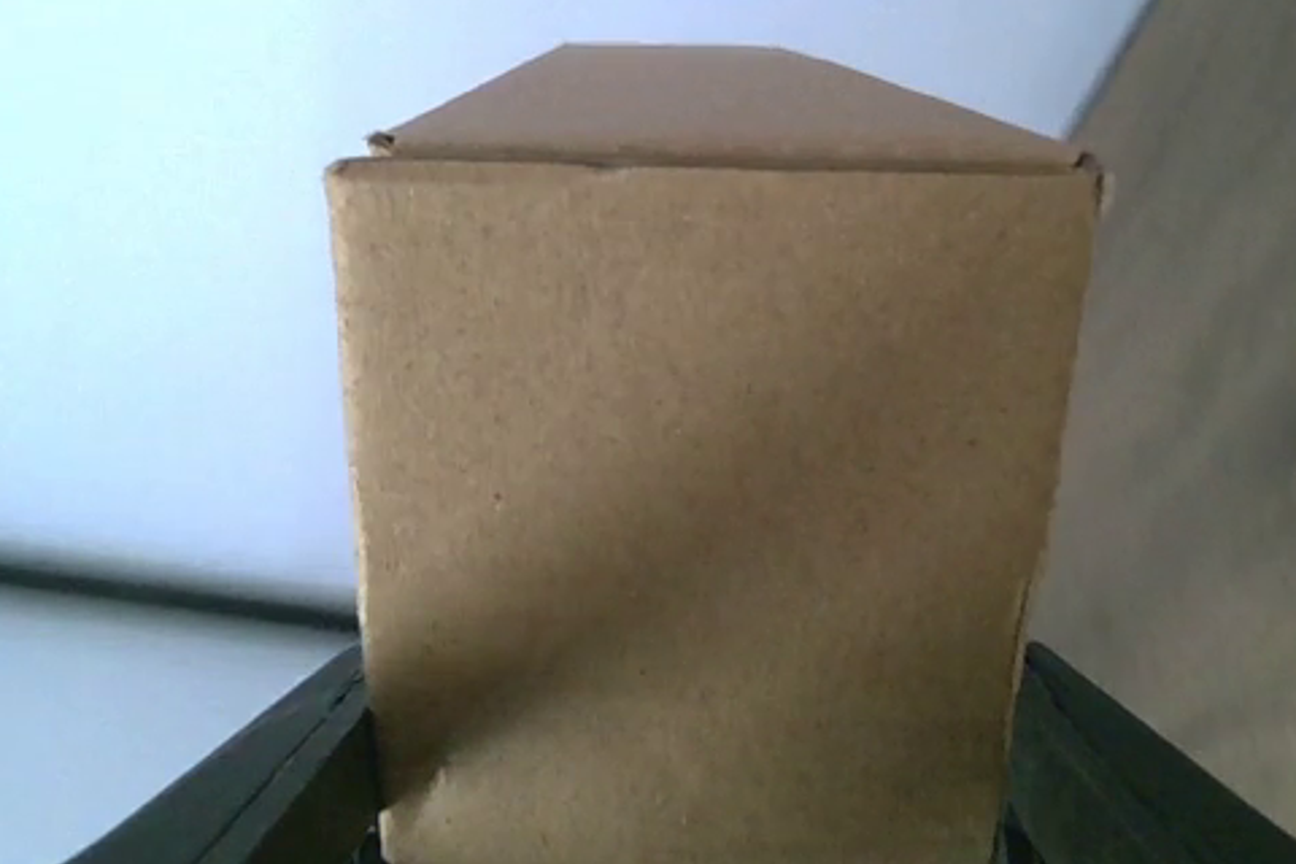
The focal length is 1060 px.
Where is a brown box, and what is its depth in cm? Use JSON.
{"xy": [711, 322], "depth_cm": 7.9}
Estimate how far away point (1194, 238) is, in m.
0.441
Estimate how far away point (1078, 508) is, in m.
0.488
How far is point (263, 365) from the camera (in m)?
0.712
